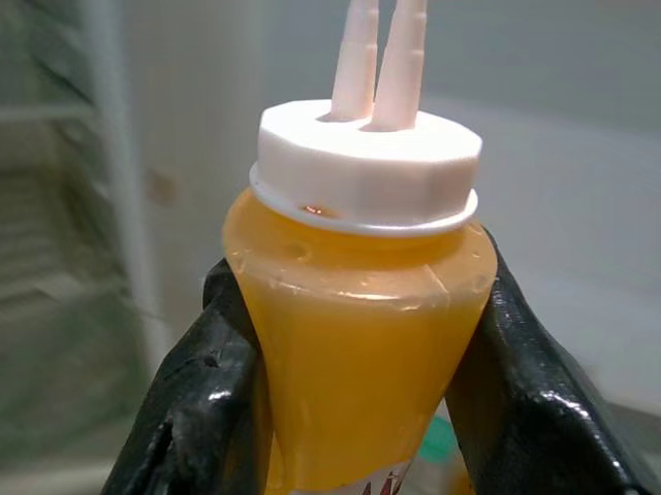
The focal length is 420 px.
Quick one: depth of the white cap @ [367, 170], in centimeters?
Roughly 5.5 centimeters from the viewpoint.
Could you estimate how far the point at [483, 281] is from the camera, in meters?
Somewhere near 0.063 meters.
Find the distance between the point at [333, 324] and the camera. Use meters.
About 0.056 meters.
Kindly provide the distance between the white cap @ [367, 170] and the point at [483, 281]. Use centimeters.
Estimated: 2.6 centimeters.
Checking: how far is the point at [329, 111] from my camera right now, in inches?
It's about 2.6 inches away.
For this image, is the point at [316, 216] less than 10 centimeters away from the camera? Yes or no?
Yes
